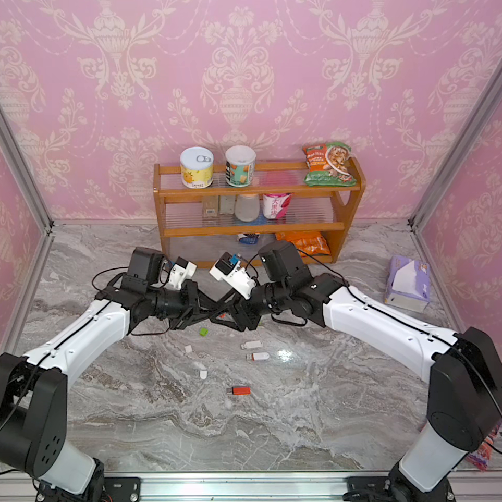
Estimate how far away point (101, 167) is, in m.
1.10
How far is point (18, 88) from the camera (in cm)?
92.8
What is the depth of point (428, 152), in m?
1.06
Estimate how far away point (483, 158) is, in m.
0.98
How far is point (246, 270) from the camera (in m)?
0.74
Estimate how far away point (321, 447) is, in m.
0.81
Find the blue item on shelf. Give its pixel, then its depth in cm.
(249, 239), 112.6 cm
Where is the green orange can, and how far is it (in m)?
(240, 159), 0.859 m
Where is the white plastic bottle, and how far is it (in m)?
(247, 206), 1.004 m
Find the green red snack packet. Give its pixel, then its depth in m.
(328, 166), 0.886 m
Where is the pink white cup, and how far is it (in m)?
(276, 205), 0.980 m
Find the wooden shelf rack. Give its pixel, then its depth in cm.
(199, 226), 104.7 cm
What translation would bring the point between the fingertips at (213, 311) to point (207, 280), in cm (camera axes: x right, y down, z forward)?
-1.3, -6.9, -6.4
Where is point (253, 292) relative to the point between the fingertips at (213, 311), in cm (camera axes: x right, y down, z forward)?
7.5, -4.7, -7.1
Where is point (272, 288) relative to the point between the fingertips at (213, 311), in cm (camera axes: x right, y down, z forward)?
10.8, -5.7, -9.4
